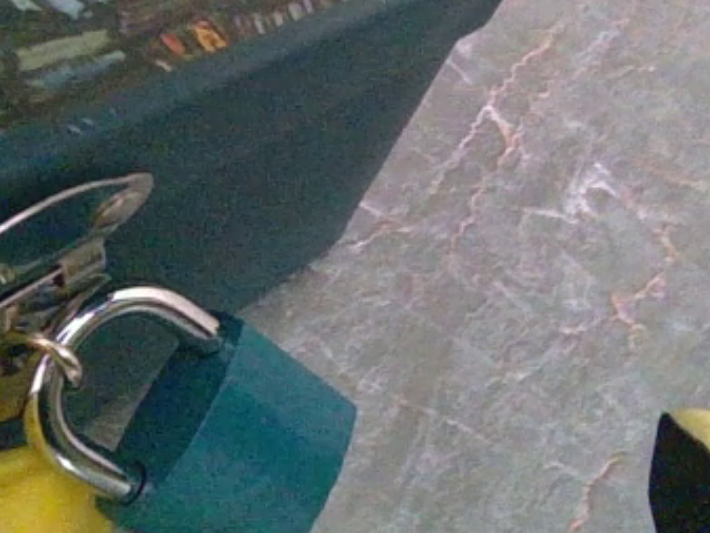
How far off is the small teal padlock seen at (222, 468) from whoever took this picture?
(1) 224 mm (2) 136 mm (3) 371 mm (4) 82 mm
(4)
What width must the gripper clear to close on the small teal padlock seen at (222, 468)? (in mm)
23 mm
